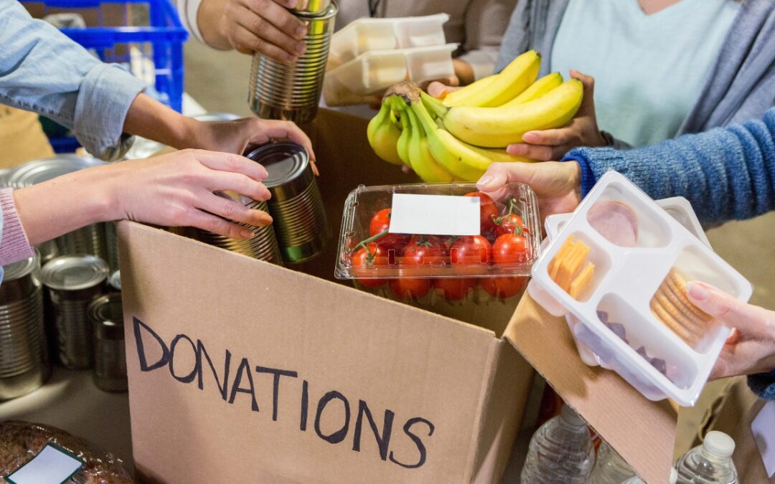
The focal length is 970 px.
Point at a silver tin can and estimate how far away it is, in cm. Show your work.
Pixel: (293, 201)
Opposite edges: (278, 143), (309, 259)
Apparent size = √((309 - 278)² + (259 - 143)²) = 120 px
Physical size ≈ 11.9 cm
Depth = focal length · physical size / apparent size = 970 · 11.9 / 120 = 96.2 cm
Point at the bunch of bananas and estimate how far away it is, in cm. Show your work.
Pixel: (471, 120)
Opposite edges: (373, 148), (582, 89)
Apparent size = √((582 - 373)² + (148 - 89)²) = 217 px
Physical size ≈ 22.1 cm
Depth = focal length · physical size / apparent size = 970 · 22.1 / 217 = 98.8 cm
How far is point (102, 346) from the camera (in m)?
0.995
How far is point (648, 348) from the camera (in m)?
0.726
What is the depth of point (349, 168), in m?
1.163
